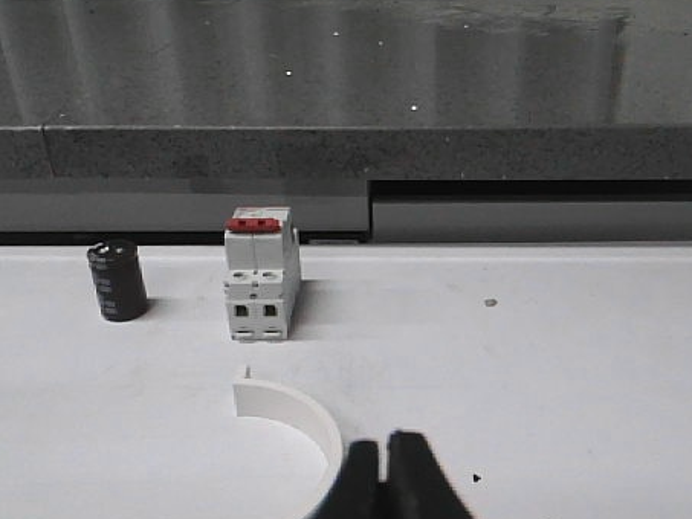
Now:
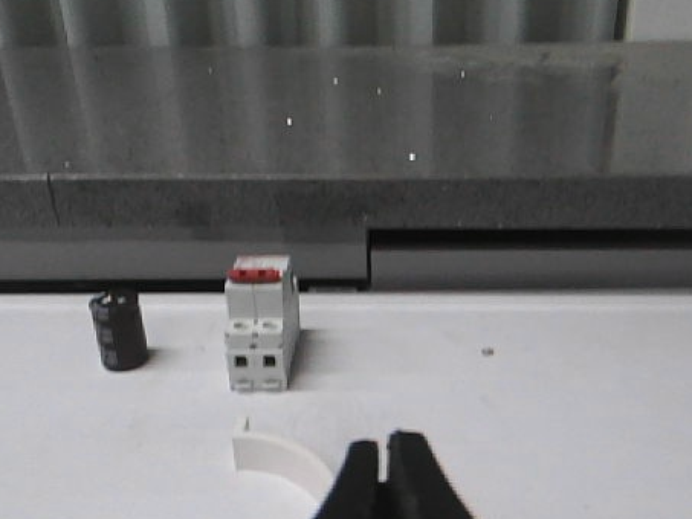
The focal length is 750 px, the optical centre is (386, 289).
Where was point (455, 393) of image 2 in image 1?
[458, 343]
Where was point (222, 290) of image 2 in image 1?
[221, 242]
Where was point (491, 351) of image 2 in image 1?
[494, 302]
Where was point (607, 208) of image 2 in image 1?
[613, 158]
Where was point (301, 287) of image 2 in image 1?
[302, 239]
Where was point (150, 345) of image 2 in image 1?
[149, 295]
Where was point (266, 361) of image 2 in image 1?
[267, 310]
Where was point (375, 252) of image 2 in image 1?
[376, 204]
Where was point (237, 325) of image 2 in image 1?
[237, 276]
